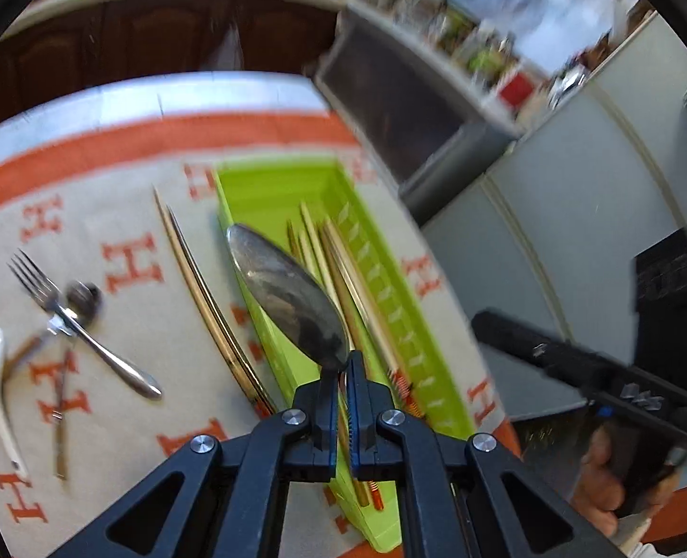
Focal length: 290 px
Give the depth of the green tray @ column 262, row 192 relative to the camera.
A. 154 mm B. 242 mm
B

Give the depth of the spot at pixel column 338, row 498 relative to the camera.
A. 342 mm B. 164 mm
B

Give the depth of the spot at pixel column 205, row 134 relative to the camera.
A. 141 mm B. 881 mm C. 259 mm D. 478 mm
C

